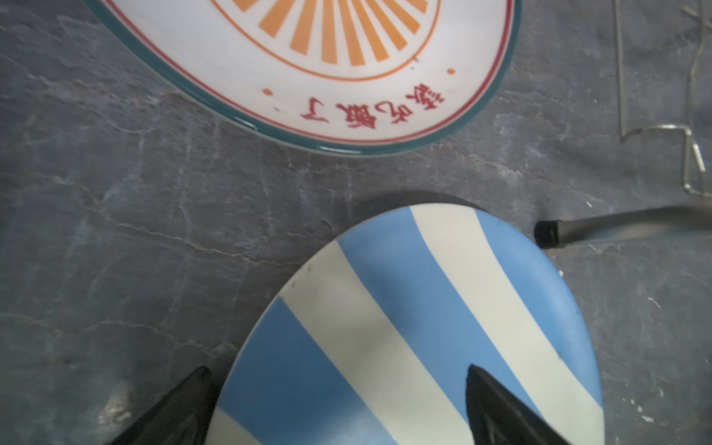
point-to-point distance pixel 46,131–pixel 214,244 (centimeters): 6
pixel 107,236 z-depth (centimeters): 9
distance camera to pixel 46,131 (centimeters): 8
pixel 511,131/pixel 214,244 farther from lens: pixel 511,131
depth of pixel 184,1 (centimeters): 9
pixel 107,236 to pixel 184,1 dist (centimeters): 8
pixel 88,42 observed depth (centimeters): 9
pixel 283,246 depth estimate (centimeters): 11
